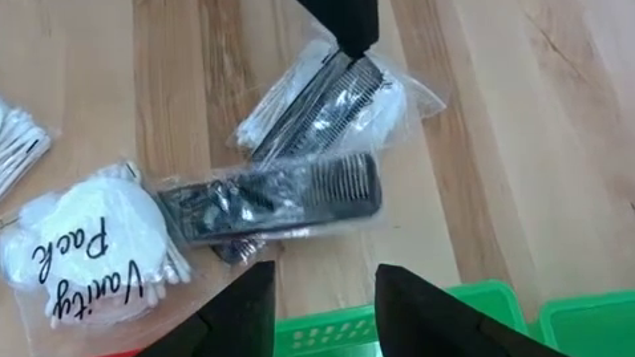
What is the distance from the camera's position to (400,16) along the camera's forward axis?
0.304 metres

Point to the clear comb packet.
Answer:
(375, 72)

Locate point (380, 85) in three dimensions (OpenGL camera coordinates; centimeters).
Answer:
(3.4, 5.1, -24.4)

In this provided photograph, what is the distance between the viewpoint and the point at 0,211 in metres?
0.230

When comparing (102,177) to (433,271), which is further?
(433,271)

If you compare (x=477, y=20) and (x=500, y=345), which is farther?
(x=477, y=20)

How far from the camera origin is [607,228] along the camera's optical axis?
0.262m

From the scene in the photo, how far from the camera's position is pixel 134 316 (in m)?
0.206

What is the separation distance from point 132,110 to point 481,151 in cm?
21.6

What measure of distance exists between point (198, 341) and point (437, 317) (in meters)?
0.040

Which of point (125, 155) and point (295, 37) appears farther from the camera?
point (295, 37)

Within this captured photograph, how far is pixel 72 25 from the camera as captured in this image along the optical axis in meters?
0.279

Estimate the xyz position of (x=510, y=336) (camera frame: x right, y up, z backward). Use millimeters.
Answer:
(30, -25, -68)

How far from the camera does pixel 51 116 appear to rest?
25.4 centimetres

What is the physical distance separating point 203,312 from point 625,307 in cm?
19.9

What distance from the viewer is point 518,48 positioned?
0.996 ft

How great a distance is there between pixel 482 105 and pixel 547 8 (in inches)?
3.80

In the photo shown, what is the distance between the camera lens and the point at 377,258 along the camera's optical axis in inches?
9.53
